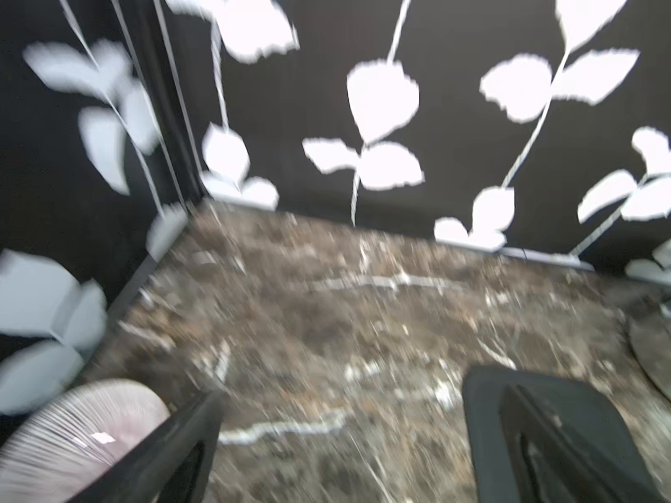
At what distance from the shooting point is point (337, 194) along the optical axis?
1.655 feet

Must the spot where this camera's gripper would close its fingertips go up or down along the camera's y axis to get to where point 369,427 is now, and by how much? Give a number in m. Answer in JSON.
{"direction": "down", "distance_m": 0.135}

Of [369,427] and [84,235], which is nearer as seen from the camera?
[369,427]

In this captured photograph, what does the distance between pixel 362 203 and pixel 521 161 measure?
0.259 m

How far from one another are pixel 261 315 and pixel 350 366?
0.450 feet

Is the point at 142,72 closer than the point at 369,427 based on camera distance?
No

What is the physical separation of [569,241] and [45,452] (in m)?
0.731

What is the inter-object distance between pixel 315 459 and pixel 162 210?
409 millimetres

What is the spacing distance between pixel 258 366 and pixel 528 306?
0.426 meters

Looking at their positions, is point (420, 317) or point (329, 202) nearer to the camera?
point (420, 317)

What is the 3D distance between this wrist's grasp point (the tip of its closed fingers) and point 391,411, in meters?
0.270

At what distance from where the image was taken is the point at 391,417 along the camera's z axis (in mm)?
322

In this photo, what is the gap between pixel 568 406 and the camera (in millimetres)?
345

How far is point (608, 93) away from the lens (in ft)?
1.085

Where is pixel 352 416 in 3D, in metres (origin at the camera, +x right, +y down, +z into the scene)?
(0.020, 0.175, 0.321)

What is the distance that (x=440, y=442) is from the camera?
310 mm

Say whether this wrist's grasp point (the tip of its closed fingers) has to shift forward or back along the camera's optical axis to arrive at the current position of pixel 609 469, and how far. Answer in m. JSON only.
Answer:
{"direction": "back", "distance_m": 0.038}

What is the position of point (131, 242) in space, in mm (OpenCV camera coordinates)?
(-291, -12, 427)

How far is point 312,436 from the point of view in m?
0.306

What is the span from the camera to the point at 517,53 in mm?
322

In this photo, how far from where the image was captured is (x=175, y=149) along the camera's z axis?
475 mm

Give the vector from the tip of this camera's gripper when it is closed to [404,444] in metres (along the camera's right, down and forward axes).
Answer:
(0.069, 0.149, 0.211)

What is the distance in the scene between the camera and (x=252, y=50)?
37.8cm

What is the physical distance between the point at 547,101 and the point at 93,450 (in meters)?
0.615

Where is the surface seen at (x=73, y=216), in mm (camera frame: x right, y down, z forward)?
(-297, -37, 343)
